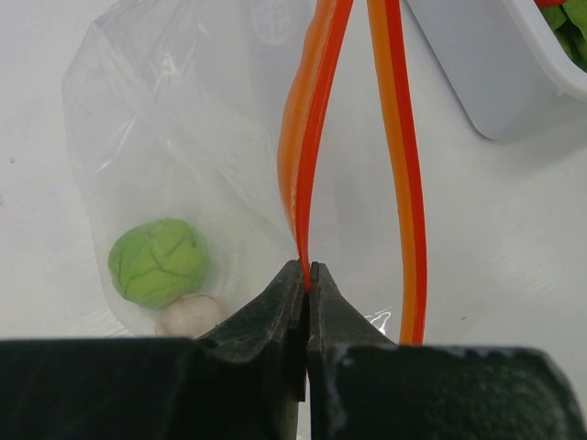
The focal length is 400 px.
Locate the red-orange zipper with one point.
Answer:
[304,137]

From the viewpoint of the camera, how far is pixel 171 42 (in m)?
0.391

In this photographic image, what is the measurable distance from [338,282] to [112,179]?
0.716ft

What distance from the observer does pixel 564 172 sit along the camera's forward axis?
1.276ft

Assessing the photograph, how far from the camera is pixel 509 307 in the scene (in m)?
0.355

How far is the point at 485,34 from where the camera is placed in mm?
305

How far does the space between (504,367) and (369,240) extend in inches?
13.11

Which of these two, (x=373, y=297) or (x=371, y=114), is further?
(x=371, y=114)

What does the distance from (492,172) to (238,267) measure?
26.4 centimetres

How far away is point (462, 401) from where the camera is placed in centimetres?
3.0

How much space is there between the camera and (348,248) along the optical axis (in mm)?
357

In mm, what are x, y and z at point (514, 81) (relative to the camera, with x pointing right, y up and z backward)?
(172, 108, -298)

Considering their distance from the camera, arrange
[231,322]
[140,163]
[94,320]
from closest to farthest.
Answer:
[231,322] < [94,320] < [140,163]

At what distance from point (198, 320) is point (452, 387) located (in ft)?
1.003

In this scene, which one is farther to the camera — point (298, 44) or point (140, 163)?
point (298, 44)

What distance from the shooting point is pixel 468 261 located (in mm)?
362

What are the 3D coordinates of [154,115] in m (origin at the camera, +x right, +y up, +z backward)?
(-0.126, 0.095, -0.374)

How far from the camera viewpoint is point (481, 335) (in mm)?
348

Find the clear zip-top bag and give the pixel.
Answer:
(167,119)
